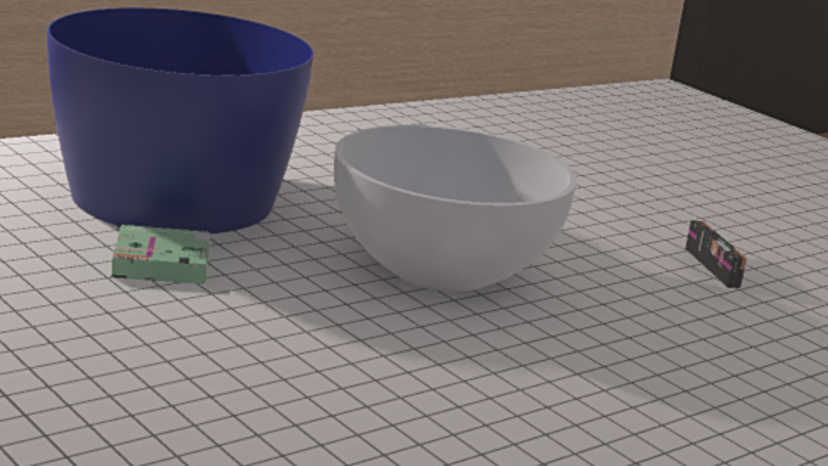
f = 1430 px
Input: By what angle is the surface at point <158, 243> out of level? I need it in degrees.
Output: Approximately 0°
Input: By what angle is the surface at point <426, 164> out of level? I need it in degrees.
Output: Approximately 75°
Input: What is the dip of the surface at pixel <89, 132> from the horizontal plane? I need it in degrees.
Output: Approximately 81°
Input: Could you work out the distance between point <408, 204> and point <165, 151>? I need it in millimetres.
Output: Approximately 192 mm
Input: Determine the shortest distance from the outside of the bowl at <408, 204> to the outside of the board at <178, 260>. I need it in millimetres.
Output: Approximately 95 mm
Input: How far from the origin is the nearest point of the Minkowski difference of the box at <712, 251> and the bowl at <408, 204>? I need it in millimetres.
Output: Approximately 144 mm
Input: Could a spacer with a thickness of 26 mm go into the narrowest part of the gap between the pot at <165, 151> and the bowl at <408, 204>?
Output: Yes
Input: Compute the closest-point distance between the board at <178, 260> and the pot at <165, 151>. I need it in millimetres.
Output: Approximately 22 mm
